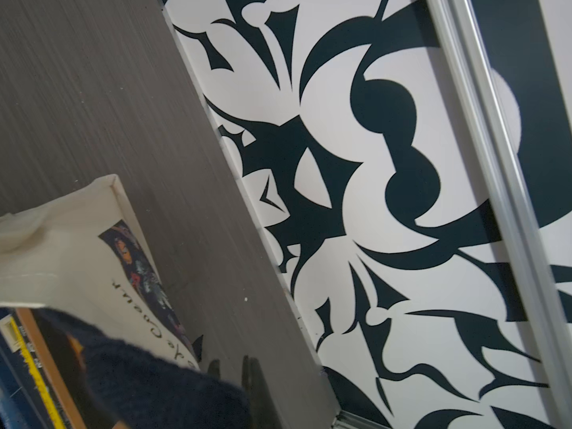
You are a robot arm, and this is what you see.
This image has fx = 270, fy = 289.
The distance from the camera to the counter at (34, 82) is 325 millimeters.
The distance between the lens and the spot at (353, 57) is 429 millimeters.
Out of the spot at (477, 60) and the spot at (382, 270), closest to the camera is the spot at (477, 60).
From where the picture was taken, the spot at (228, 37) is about 517 millimeters away.
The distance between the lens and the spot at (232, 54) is 528 millimeters.
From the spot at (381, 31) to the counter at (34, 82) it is 492 millimeters.
